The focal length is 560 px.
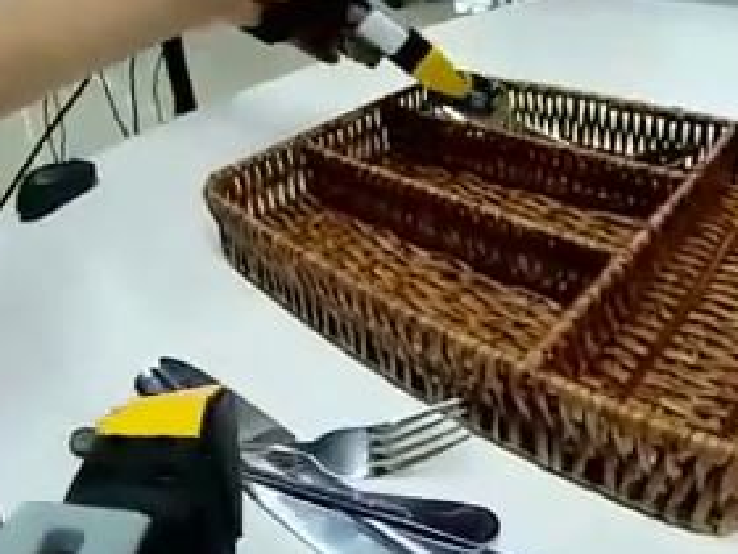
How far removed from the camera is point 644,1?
0.927m

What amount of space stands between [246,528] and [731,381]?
0.207 m

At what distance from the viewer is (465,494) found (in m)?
0.200

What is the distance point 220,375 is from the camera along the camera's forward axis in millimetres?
282

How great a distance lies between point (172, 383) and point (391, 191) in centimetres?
17.1

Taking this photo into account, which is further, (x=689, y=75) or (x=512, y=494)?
(x=689, y=75)

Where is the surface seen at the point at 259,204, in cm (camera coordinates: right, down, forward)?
(-7.9, -4.8, 39.1)

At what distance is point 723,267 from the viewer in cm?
25.7

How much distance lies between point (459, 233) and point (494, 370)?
123 millimetres

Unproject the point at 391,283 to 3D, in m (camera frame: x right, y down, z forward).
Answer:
(0.012, 0.004, 0.313)

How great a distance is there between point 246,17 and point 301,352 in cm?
22.3

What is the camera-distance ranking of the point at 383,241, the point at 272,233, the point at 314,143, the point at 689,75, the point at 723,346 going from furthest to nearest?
the point at 689,75 → the point at 314,143 → the point at 383,241 → the point at 272,233 → the point at 723,346

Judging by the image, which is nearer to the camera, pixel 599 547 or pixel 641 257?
pixel 599 547

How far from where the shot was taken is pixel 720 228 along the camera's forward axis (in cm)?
28.2

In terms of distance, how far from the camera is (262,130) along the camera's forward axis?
0.579 m

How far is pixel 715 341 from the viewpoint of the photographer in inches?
8.69

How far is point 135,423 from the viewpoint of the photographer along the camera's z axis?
3.98 inches

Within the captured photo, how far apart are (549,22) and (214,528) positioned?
0.936 m

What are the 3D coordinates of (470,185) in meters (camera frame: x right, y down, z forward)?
(0.071, -0.064, 0.385)

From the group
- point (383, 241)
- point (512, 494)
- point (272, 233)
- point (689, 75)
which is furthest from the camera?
point (689, 75)

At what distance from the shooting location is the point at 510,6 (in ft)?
3.187

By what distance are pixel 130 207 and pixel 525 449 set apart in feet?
1.339
